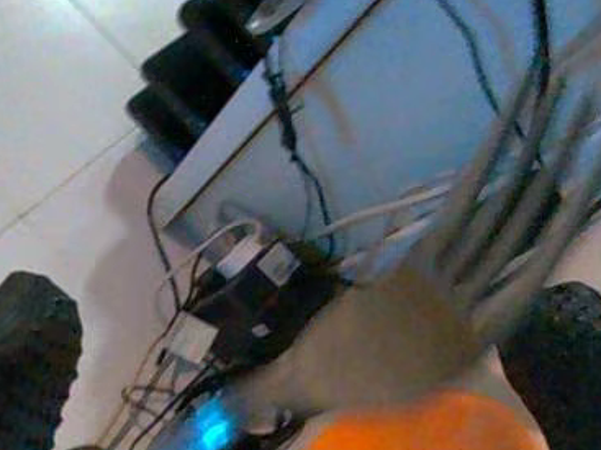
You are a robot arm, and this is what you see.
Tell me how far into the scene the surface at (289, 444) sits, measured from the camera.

52.2 cm.

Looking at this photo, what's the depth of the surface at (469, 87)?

The surface at (469, 87) sits about 47.7 cm away.

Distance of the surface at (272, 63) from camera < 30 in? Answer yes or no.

yes

